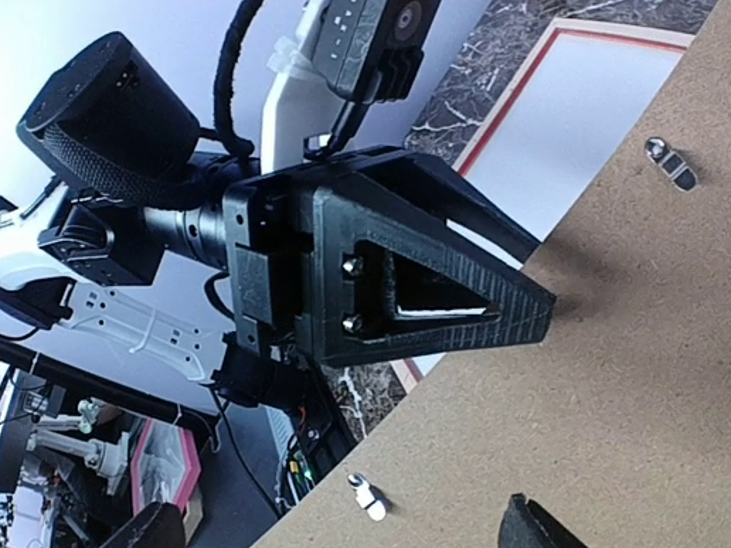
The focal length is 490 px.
**Question:** Please give distance of point (347, 214) from point (475, 96). Give it in meters. Number only.
**Answer:** 0.543

**Question:** How far off is point (40, 200) from point (46, 520)? Give it in meters. Number only.
**Answer:** 3.758

**Question:** dist point (264, 425) to point (201, 289)? Give it in meters. Number only.
**Answer:** 0.239

**Question:** I want to know how far point (201, 289) is from the camera. Give it in meters. Number only.
**Answer:** 0.754

**Question:** farther from camera: point (46, 520) or point (264, 425)?
**Answer:** point (46, 520)

**Question:** Say which is more distant from the camera: point (129, 319) or point (475, 96).
**Answer:** point (475, 96)

**Question:** Estimate the camera's range to point (40, 200). Give it in meters. Number only.
**Answer:** 0.301

